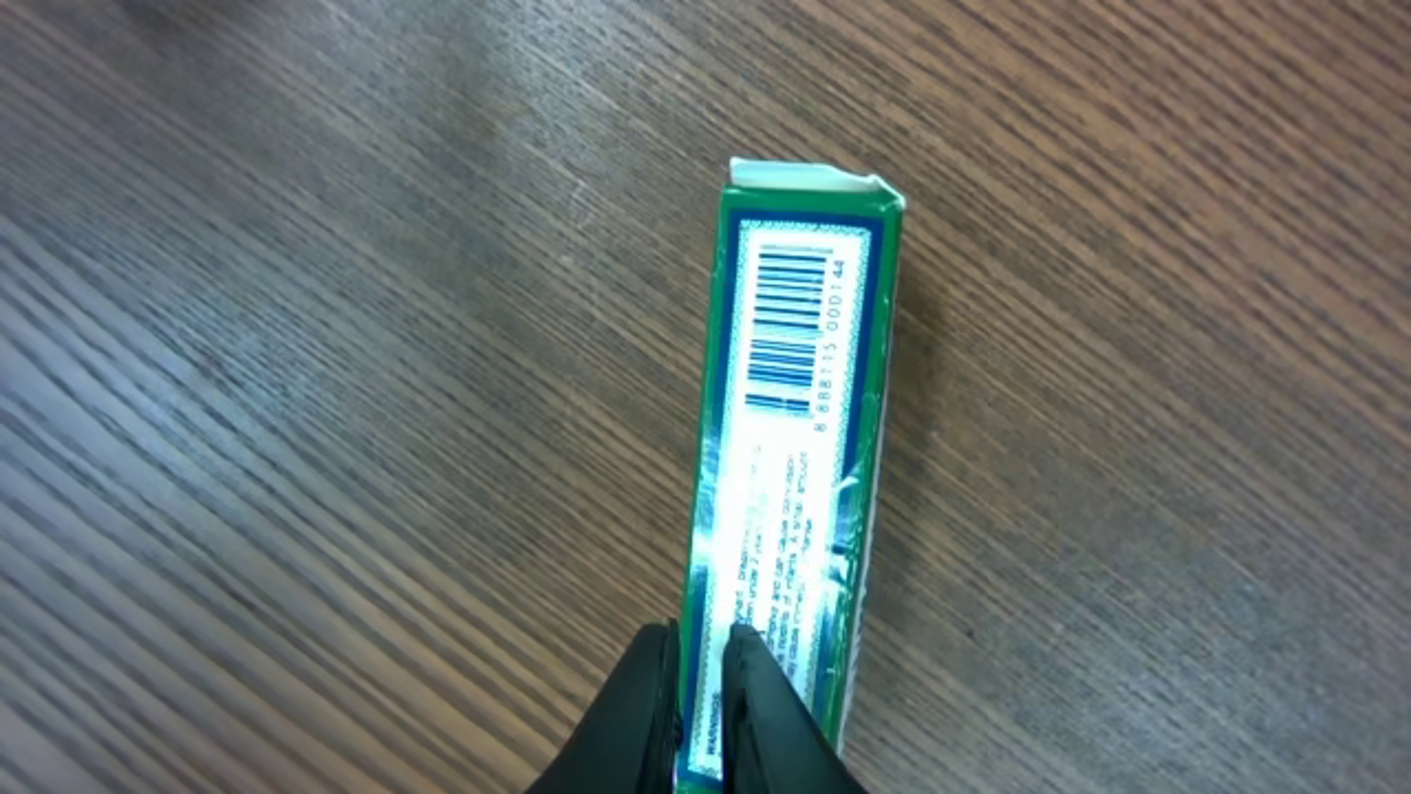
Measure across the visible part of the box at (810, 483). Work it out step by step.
Real size ≈ 2.2 cm
Edge pixels: (698, 473), (874, 489)
Apparent size = √((874 − 698)² + (489 − 473)²) = 177 px
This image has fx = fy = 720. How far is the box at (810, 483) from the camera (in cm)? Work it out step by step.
Distance = focal length × real size / apparent size = 720 × 2.2 / 177 = 8.9 cm
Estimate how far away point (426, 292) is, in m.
0.139
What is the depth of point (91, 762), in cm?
16.0
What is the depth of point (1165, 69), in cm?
12.0
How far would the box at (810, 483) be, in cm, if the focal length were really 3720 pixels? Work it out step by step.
Distance = focal length × real size / apparent size = 3720 × 2.2 / 177 = 46.2 cm
